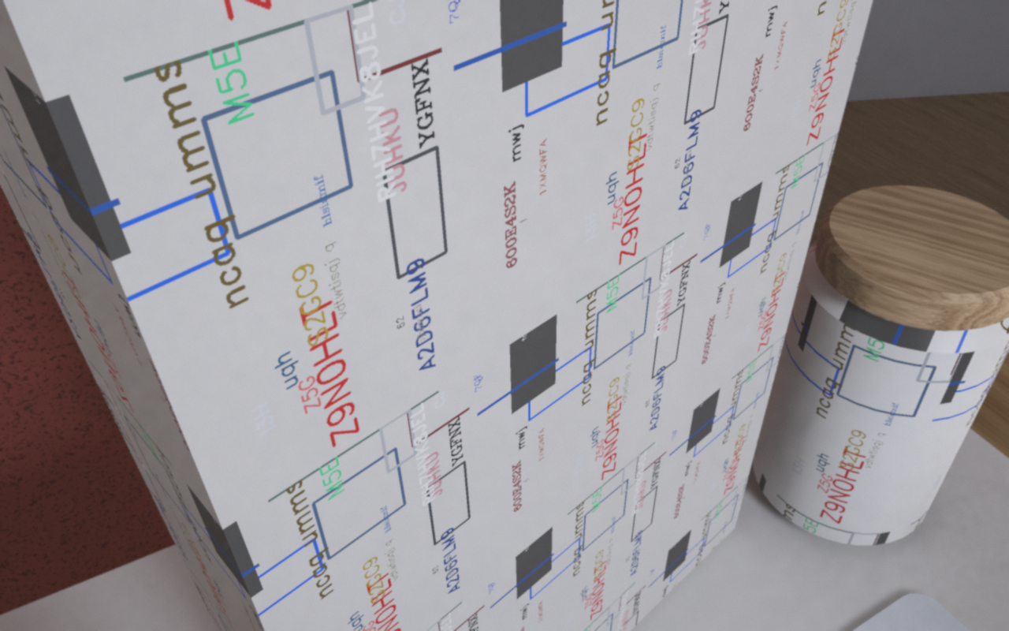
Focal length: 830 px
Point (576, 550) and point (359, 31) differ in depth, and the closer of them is point (359, 31).
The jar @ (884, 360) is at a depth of twenty-seven centimetres.
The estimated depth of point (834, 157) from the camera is two hundred thirty-six centimetres.
